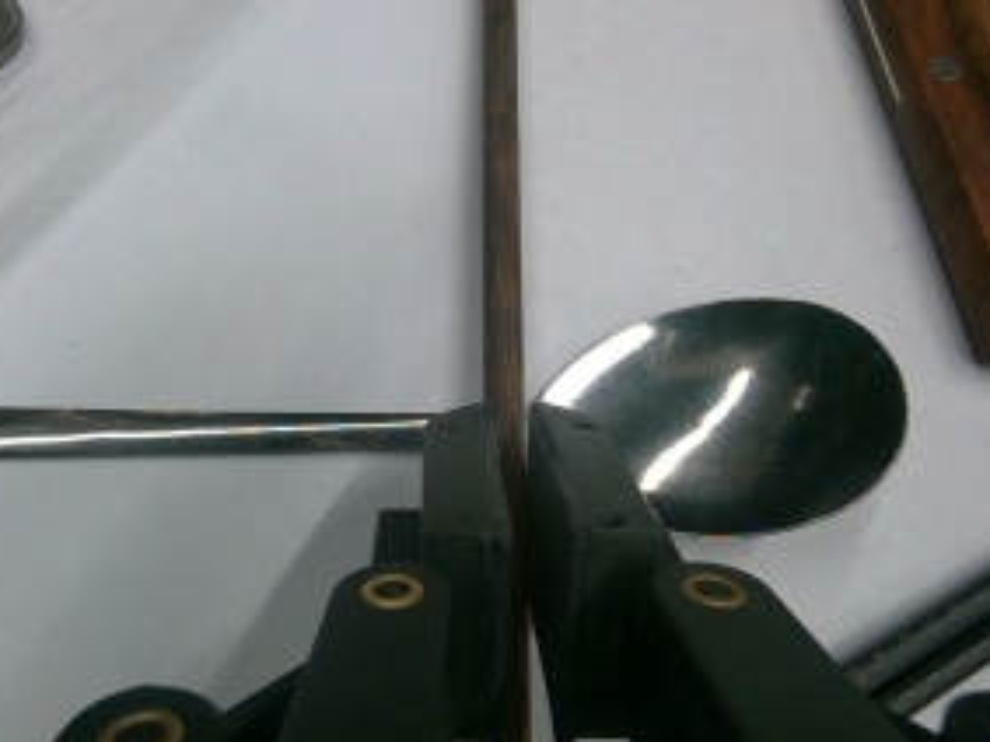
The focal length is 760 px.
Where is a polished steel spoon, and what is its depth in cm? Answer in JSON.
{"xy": [746, 411], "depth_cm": 11.3}
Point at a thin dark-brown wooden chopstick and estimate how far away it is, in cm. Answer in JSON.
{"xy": [501, 194], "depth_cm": 13.5}
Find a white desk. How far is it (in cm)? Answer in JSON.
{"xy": [131, 229], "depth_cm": 12.9}
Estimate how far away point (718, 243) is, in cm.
13.7
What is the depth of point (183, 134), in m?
0.138
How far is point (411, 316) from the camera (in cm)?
12.6
